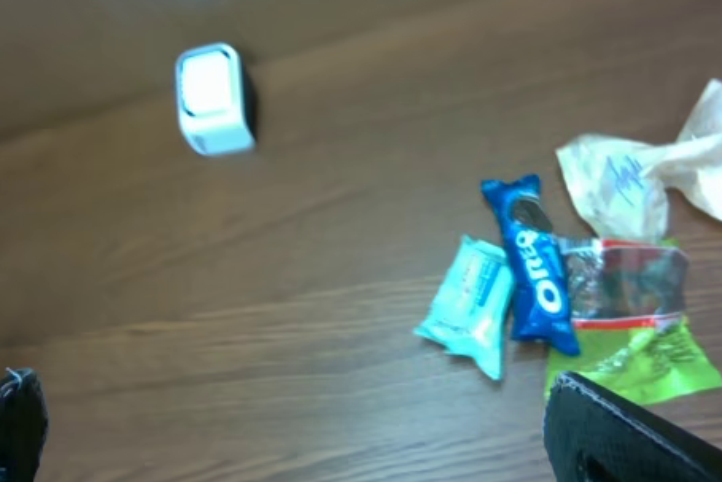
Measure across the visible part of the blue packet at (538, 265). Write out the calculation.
Physical size ≈ 4.4 cm
Opposite edges: (512, 271), (562, 261)
Apparent size = √((562 - 512)² + (271 - 261)²) = 51 px
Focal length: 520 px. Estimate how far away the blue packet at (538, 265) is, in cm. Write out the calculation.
Distance from the camera = focal length · physical size / apparent size = 520 · 4.4 / 51 = 44.9 cm
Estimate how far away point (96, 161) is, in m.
0.81
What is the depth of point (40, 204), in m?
0.81
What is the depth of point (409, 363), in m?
0.52
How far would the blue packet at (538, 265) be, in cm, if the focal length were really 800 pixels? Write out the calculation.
Distance from the camera = focal length · physical size / apparent size = 800 · 4.4 / 51 = 69.0 cm
